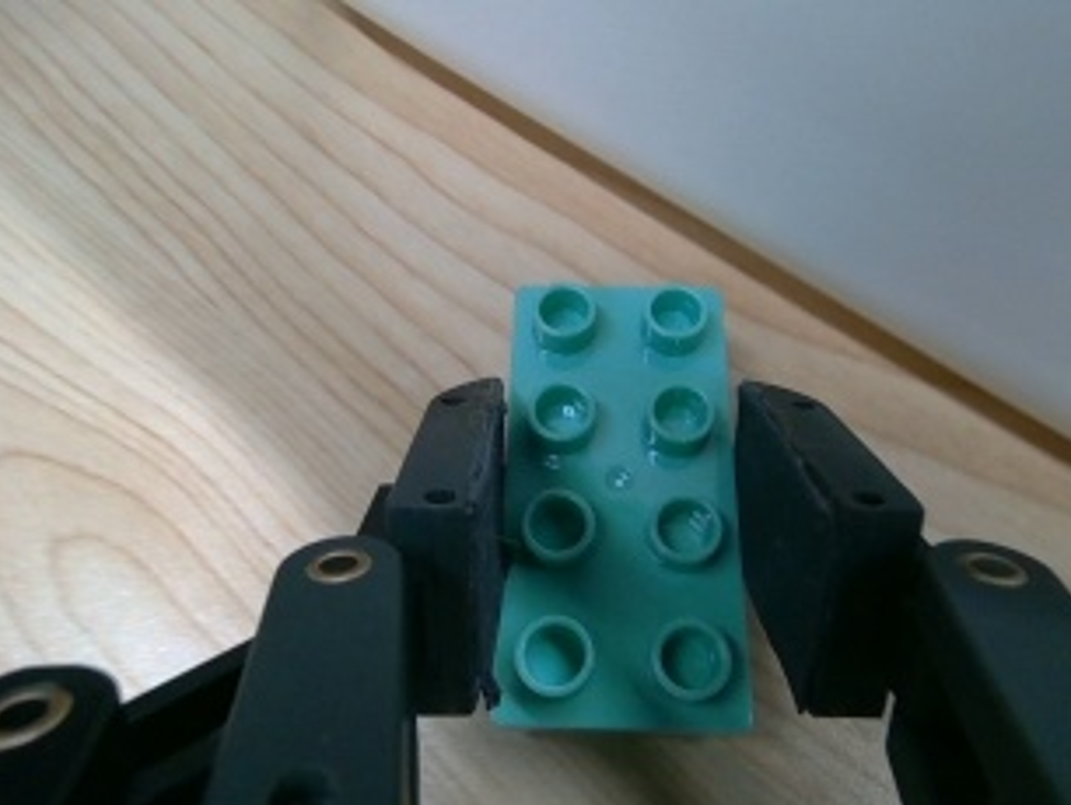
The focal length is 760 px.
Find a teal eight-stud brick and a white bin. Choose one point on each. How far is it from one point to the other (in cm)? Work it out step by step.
Teal eight-stud brick: pixel (624, 509), depth ~ 9.6 cm
White bin: pixel (957, 211), depth ~ 9.4 cm
Difference in the image plane ~ 5.6 cm
Depth difference = 9.6 - 9.4 = 0.2 cm
Distance = sqrt(difference in the image plane**2 + depth difference**2) = sqrt(5.6**2 + 0.2**2) = 5.6 cm
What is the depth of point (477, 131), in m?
0.157
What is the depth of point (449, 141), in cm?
15.6
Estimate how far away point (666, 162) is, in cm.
12.6
